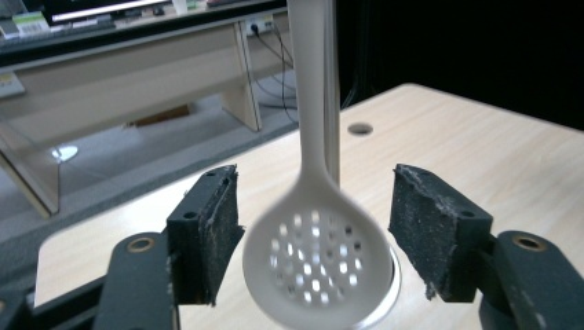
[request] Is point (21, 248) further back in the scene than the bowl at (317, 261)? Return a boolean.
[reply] True
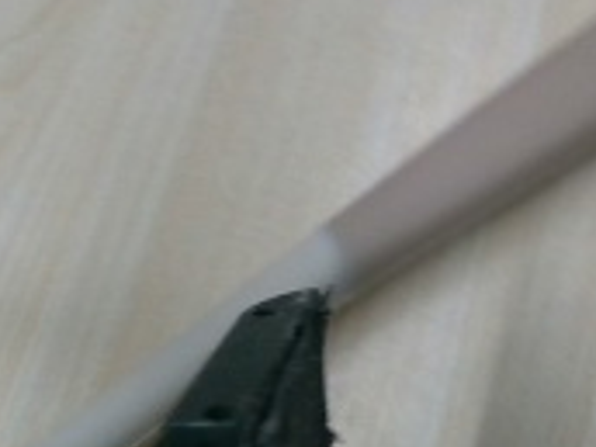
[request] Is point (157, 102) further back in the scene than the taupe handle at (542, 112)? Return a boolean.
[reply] True
